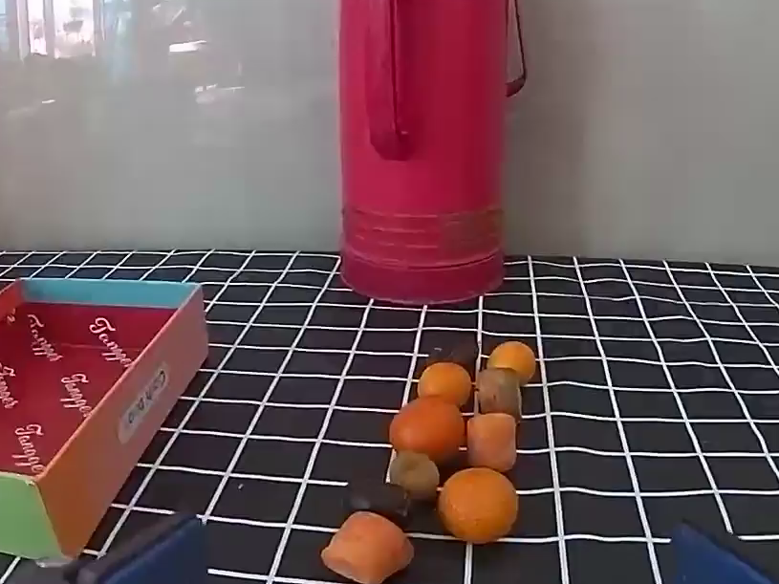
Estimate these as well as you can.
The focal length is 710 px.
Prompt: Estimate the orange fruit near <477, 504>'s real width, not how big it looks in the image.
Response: 1.5 inches.

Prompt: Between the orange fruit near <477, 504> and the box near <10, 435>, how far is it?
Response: 11.8 inches.

